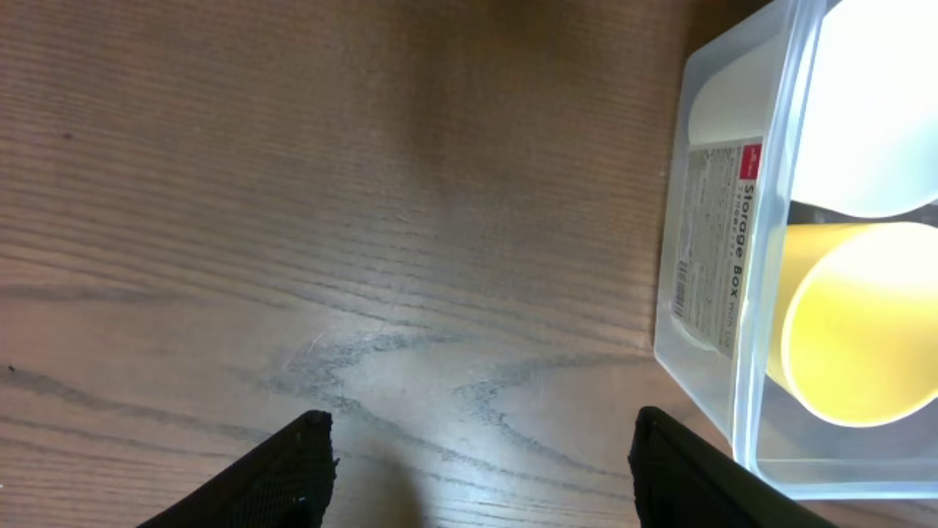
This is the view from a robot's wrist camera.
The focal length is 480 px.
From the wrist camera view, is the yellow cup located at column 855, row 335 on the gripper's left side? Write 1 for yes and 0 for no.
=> 0
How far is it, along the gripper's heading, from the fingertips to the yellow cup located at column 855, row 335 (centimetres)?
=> Something like 9.5 cm.
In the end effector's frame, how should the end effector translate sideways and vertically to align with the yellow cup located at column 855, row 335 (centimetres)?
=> Move 16.2 cm right and 4.2 cm down.
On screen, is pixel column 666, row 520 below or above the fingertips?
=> In the photo, pixel column 666, row 520 is below the fingertips.
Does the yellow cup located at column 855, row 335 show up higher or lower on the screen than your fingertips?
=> The yellow cup located at column 855, row 335 is higher in the shot.
